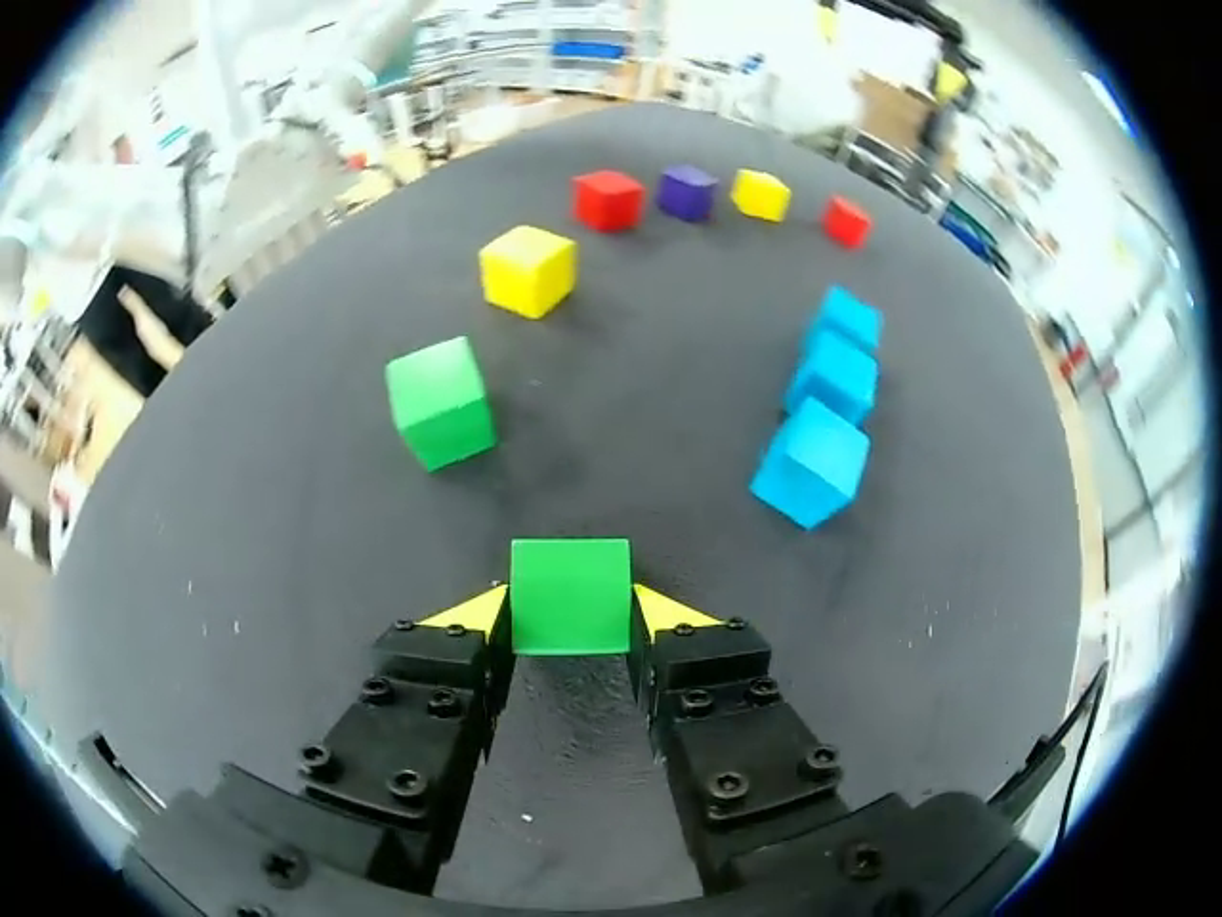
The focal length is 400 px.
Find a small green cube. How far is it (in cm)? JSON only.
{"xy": [571, 587], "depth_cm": 9.6}
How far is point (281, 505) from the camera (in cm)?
12.9
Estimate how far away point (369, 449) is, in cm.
14.4
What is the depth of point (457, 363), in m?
0.13
